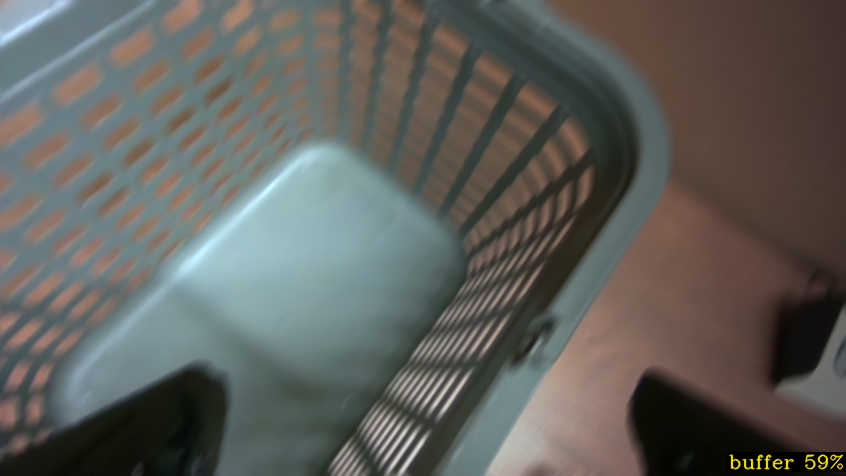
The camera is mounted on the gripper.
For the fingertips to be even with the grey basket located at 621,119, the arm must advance 15.4 centimetres.
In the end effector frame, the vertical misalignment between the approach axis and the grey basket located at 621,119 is 3.1 centimetres up.
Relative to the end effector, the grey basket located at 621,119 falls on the right.
